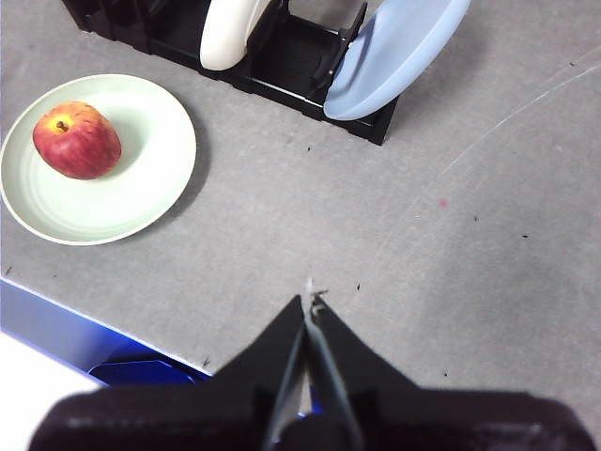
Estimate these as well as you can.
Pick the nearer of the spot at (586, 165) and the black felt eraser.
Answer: Can't see any black felt eraser.
How far away does the plate at (142, 179) sit from the point where this was shot? Give it in cm. Just the number.
Answer: 45.5
Find the apple. Give the pixel, then the depth in cm.
Answer: (78, 140), 39.8 centimetres
